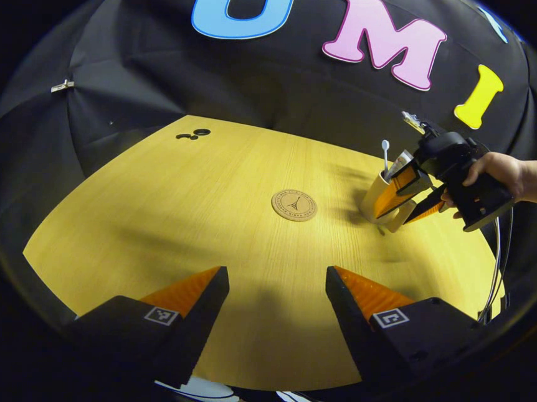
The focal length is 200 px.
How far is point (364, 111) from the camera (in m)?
0.543
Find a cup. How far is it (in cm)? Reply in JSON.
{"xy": [379, 185], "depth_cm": 35.8}
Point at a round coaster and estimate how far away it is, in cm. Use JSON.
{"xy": [293, 203], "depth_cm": 37.7}
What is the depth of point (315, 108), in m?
0.575
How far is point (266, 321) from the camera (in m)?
0.181
